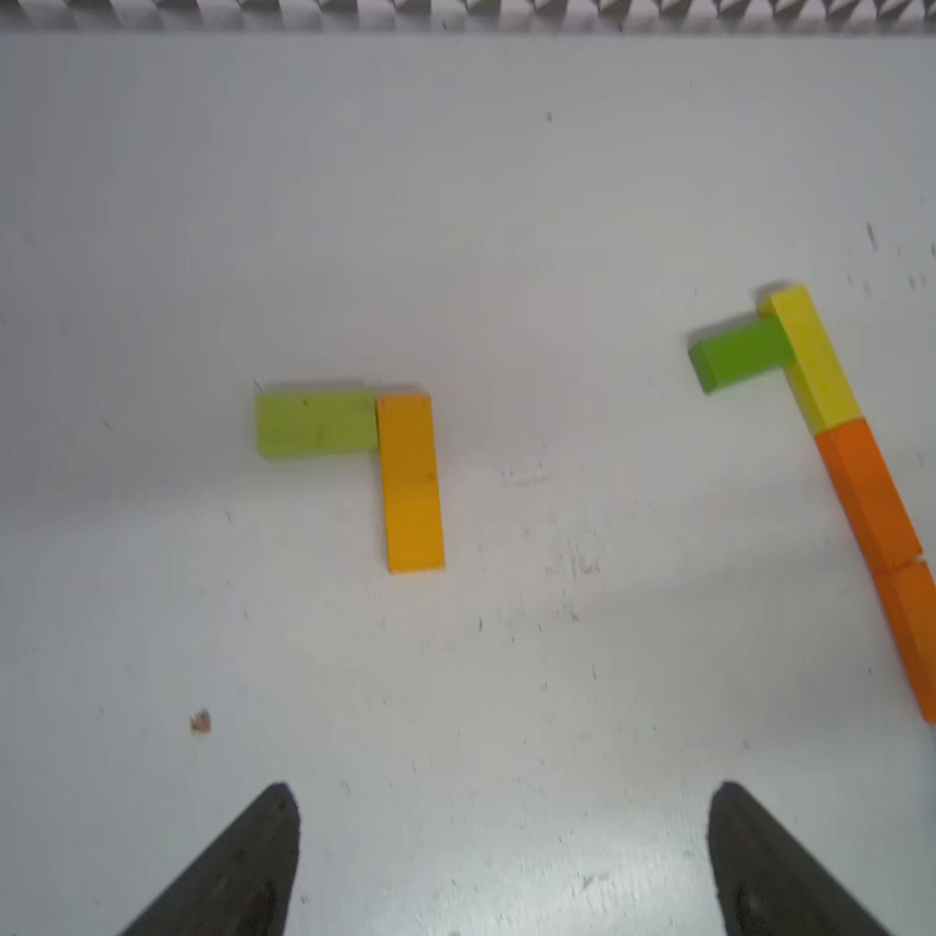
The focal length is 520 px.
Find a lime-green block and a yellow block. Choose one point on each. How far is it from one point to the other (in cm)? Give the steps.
Lime-green block: pixel (307, 423), depth ≈ 27.1 cm
Yellow block: pixel (406, 423), depth ≈ 28.1 cm
Difference across the image ≈ 5.0 cm
Depth difference = 28.1 − 27.1 = 1.0 cm
Straight-line distance = √(difference across the image² + depth difference²) = √(5.0² + 1.0²) = 5.1 cm
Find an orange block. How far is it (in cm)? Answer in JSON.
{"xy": [849, 446], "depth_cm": 32.5}
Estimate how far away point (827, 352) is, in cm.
33.5
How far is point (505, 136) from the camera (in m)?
0.34
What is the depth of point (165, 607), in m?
0.26
